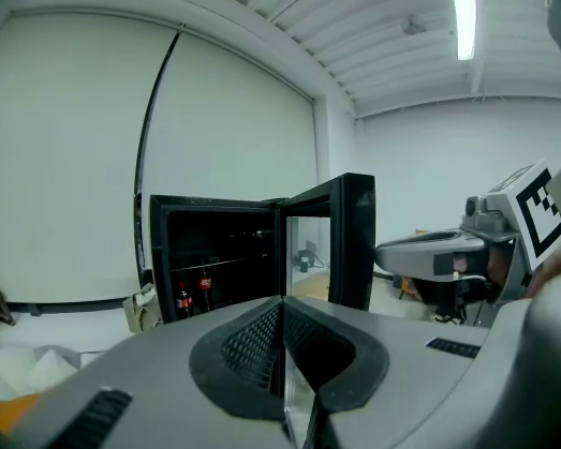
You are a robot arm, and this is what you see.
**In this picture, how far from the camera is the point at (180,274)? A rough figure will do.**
0.6 meters.

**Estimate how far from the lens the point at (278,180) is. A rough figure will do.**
1.5 meters.

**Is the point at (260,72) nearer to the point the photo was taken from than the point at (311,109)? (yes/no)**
Yes.

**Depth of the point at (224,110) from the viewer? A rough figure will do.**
1.1 meters.

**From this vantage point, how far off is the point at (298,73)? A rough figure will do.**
1.4 meters.

